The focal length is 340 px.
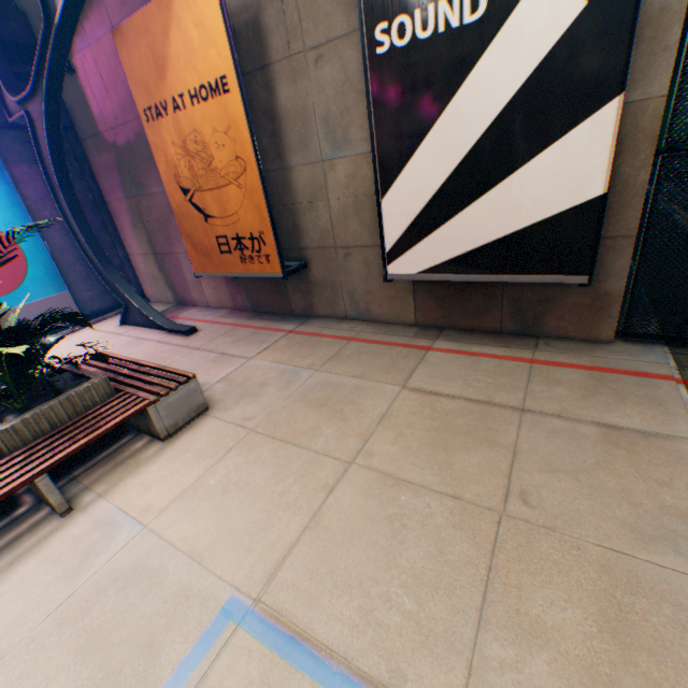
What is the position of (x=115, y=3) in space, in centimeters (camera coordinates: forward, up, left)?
(666, 658, 442)

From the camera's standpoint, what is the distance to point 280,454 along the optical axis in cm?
400

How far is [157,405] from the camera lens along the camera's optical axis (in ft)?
14.3

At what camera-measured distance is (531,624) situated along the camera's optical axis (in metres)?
2.25

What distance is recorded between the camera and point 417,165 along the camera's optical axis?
14.6 feet

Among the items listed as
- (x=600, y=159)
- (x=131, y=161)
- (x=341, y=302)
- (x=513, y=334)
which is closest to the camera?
(x=600, y=159)

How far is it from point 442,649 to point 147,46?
8648 millimetres

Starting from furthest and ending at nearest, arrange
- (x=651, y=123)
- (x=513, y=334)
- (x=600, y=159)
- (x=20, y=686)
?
(x=513, y=334) > (x=651, y=123) > (x=600, y=159) > (x=20, y=686)

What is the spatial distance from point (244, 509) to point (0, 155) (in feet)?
32.9

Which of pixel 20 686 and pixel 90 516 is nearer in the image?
pixel 20 686

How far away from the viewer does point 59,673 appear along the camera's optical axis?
2391 millimetres

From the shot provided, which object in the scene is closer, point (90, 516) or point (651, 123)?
point (90, 516)

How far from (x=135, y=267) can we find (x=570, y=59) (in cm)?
1123

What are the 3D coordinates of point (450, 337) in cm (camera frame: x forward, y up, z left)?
(593, 12, -184)

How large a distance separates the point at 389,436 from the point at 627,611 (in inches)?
89.8

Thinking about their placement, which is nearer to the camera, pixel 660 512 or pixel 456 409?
pixel 660 512

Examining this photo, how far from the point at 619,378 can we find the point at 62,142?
10.9m

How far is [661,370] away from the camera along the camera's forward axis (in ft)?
14.2

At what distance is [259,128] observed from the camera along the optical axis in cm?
632

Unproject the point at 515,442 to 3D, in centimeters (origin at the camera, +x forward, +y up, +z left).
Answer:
(363, -104, -181)

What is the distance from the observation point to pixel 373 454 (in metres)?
3.78

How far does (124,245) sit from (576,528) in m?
12.1

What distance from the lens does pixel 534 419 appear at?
12.7ft
